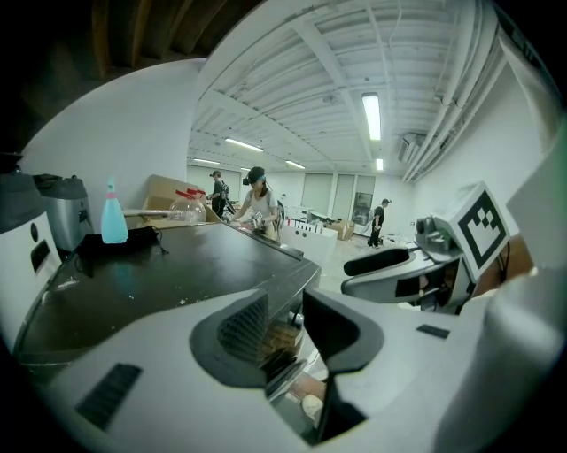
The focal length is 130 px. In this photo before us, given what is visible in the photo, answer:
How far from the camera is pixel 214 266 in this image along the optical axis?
0.260 m

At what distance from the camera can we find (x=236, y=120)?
249.2 cm

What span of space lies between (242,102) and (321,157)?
3.425m

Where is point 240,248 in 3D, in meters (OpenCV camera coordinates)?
(-0.129, 0.071, 0.373)

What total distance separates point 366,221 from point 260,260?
600.3cm

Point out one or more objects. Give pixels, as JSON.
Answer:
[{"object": "spray bottle", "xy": [113, 217]}]

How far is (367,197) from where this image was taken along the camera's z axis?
5.090m

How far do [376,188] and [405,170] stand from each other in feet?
4.502

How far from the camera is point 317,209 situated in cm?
560.3

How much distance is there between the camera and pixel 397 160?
3110mm

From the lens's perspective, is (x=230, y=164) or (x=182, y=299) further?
(x=230, y=164)

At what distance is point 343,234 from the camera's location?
4.577 metres

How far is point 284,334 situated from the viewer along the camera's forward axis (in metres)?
0.195

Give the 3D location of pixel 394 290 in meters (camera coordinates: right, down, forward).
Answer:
(0.100, 0.062, 0.094)

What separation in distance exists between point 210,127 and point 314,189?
14.439 feet

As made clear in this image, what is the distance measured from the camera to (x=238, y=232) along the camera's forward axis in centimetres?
51.0

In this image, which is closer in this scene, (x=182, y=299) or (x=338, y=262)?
(x=182, y=299)

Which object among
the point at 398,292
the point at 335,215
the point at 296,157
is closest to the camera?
the point at 398,292
